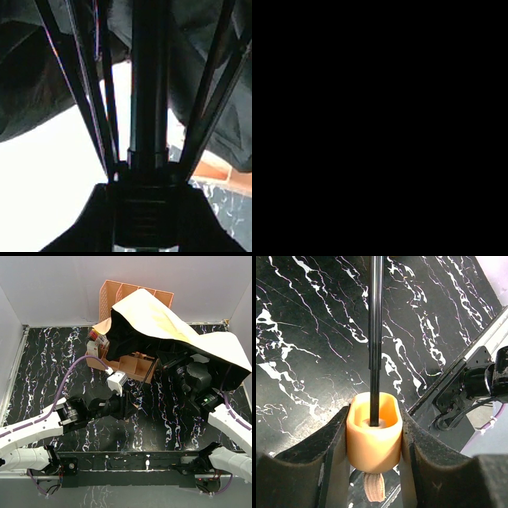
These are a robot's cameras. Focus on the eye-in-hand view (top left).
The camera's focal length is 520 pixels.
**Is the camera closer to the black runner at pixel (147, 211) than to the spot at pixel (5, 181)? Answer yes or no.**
Yes.

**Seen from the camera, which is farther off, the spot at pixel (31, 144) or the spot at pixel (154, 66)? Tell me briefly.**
It would be the spot at pixel (31, 144).

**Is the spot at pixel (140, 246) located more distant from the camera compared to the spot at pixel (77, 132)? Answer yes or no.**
No.

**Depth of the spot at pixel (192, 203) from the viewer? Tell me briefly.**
Depth: 0.13 meters.

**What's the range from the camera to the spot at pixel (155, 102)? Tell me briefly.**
I'd estimate 0.12 meters.

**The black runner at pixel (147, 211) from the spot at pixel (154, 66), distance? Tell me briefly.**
They're about 0.04 meters apart.

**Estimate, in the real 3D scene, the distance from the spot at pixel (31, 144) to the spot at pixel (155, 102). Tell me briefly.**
I get 0.82 meters.

